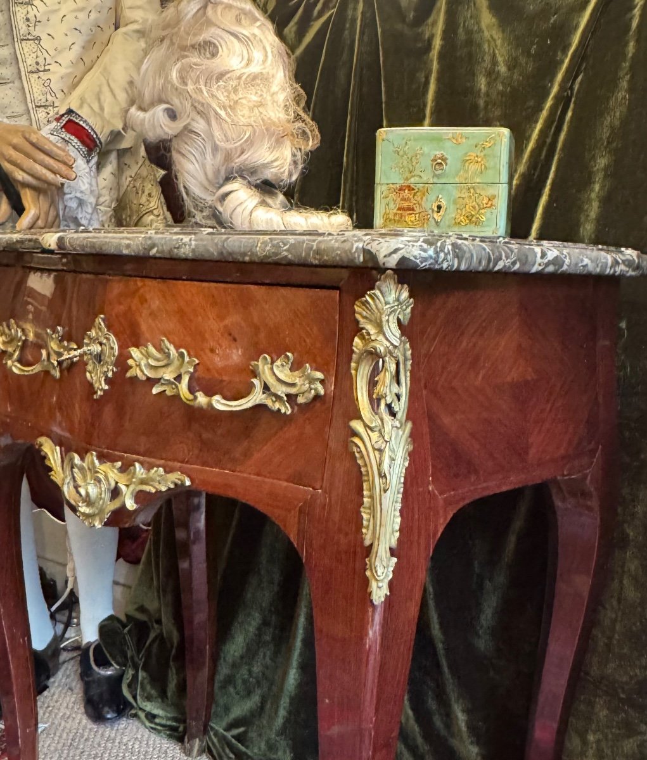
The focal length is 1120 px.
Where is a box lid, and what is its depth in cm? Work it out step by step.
Pixel: (444, 156)
Endpoints: (377, 156), (512, 154)
Size in pixels = √((512 − 377)² + (156 − 154)²) = 135 px
Physical size ≈ 16.9 cm
Distance from the camera = focal length × physical size / size in pixels = 1120 × 16.9 / 135 = 140.2 cm
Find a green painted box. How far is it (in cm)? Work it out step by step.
Pixel: (445, 178)
Endpoints: (376, 177), (510, 180)
Size in pixels = √((510 − 376)² + (180 − 177)²) = 134 px
Physical size ≈ 16.7 cm
Distance from the camera = focal length × physical size / size in pixels = 1120 × 16.7 / 134 = 139.6 cm
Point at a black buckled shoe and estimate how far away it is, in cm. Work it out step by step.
Pixel: (101, 684)
Endpoints: (91, 642), (109, 719)
Size in pixels = √((109 − 91)² + (719 − 642)²) = 79 px
Physical size ≈ 13.8 cm
Distance from the camera = focal length × physical size / size in pixels = 1120 × 13.8 / 79 = 195.6 cm
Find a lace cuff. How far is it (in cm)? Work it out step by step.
Pixel: (83, 168)
Endpoints: (70, 110), (82, 225)
Size in pixels = √((82 − 70)² + (225 − 110)²) = 116 px
Physical size ≈ 17.9 cm
Distance from the camera = focal length × physical size / size in pixels = 1120 × 17.9 / 116 = 172.8 cm
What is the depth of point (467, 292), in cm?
115.9
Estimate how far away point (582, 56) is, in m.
1.50
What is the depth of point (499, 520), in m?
1.60
